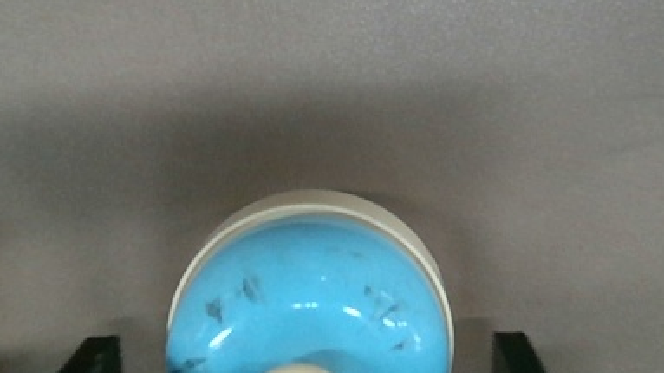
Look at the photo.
- the blue bell distance (gripper tips): 1.9 inches
